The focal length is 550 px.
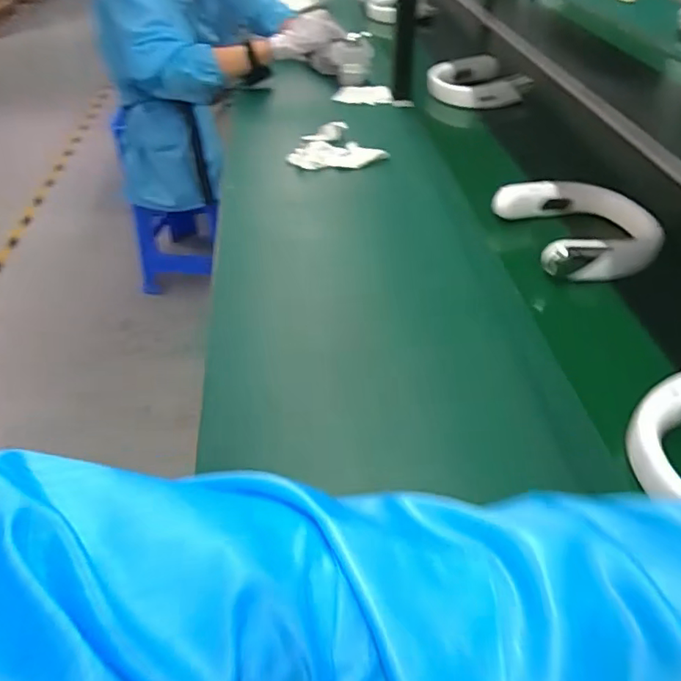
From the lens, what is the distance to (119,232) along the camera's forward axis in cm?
215.8

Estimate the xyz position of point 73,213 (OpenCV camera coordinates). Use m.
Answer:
(-1.103, -0.530, 2.305)

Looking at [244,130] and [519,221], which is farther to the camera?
[244,130]

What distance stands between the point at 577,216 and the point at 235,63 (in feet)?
2.691

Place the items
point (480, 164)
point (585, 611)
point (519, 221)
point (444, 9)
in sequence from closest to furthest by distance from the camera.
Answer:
point (585, 611)
point (519, 221)
point (480, 164)
point (444, 9)

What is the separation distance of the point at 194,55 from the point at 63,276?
1217mm

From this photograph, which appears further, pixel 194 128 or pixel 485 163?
pixel 194 128

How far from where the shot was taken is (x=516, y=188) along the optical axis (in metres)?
0.807

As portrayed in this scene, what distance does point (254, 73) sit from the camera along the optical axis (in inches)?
48.07

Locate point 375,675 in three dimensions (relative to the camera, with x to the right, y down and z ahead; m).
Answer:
(0.014, 0.128, 0.218)

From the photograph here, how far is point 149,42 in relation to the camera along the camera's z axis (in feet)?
3.853

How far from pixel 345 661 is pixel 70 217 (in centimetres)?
244.0

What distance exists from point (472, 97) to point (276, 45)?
0.452m

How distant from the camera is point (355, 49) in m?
1.226

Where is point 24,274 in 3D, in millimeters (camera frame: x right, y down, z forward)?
(-1178, -252, 2107)

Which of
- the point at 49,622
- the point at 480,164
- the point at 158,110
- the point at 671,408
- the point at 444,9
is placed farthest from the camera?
the point at 444,9

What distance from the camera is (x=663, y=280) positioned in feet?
4.330

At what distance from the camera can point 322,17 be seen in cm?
120.2

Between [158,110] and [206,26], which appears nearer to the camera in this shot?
[206,26]

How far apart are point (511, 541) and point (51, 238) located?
94.13 inches

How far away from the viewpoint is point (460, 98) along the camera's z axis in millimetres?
1203

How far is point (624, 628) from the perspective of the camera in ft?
0.786

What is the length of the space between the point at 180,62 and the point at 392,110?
46.5cm
